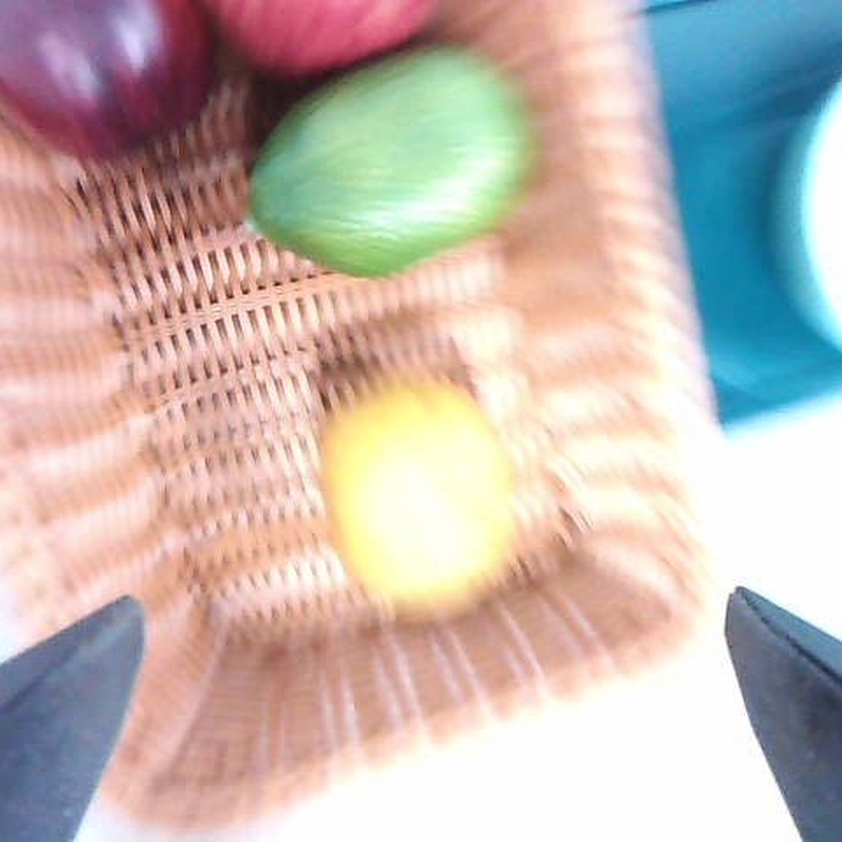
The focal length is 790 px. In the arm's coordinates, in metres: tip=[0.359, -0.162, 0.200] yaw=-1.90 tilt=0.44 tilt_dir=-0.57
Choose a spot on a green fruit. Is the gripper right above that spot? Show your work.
Green fruit: pixel (388, 158)
Where the gripper would land: (400, 546)
Offset right in the picture ≈ -0.005 m
Offset up in the picture ≈ 0.109 m
Picture right, in the arm's axes = (cos(yaw), sin(yaw)) = (cos(-1.90), sin(-1.90)) = (-0.323, -0.946)
Picture up, in the arm's axes = (-sin(yaw), cos(yaw)) = (0.946, -0.323)
Move = offset right * picture right + offset up * picture up = -0.005 * (-0.323, -0.946) + 0.109 * (0.946, -0.323) = (0.105, -0.030) m
Target = tip + move = (0.359, -0.162) + (0.105, -0.030) = (0.464, -0.192) m
Distance to move = sqrt(0.105^2 + (-0.030)^2) = 0.109 m
Lined up (within 0.02 m)? 0.109 >= 0.02, so no
